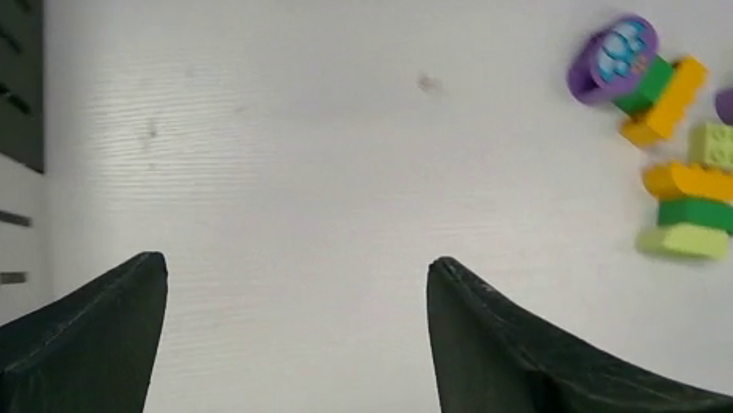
Input: What distance along the pointing axis separates the jaws from the small purple studded plastic brick near 608,69, in cm? Digits only.
Output: 25.3
Input: In the approach direction, what's the distance between the fingertips and the light green brick near 719,145, in cm? Digits only.
Output: 22.7
Input: Where is the small purple studded plastic brick near 608,69 left-right relative to the gripper fingers, and how far, in cm?
Output: right: 20.6
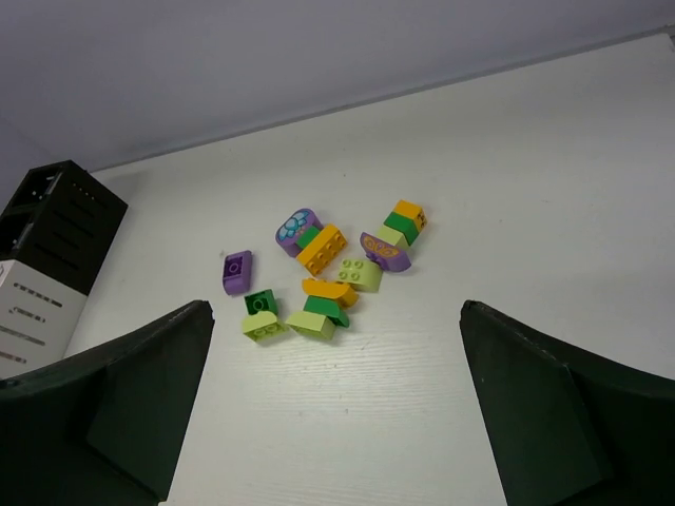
Input: What distance along the pointing axis separates the jaws from the small purple studded plastic brick near 237,263, in cm? Digits only.
Output: 28.3
Input: Where is the small purple studded plastic brick near 237,263 left-right relative to the gripper fingers, and how far, in cm?
Output: left: 13.5
